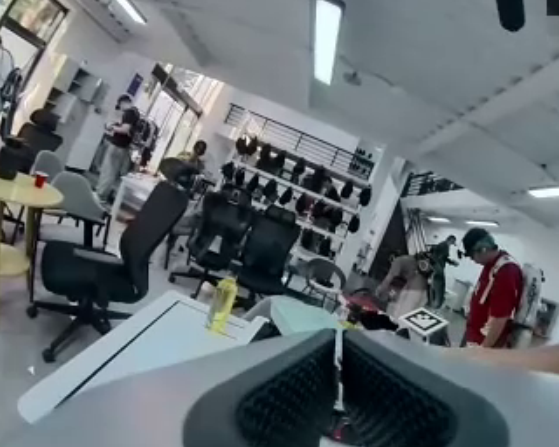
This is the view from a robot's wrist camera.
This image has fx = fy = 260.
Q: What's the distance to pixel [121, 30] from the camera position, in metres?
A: roughly 3.739 metres
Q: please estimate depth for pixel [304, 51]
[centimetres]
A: roughly 272.3 centimetres
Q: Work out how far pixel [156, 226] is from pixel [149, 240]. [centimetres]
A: roughly 8.6 centimetres
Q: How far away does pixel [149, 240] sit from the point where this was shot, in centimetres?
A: roughly 143.7 centimetres
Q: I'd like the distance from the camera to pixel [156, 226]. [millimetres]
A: roughly 1468 millimetres
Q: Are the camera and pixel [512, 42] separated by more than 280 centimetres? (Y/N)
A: N
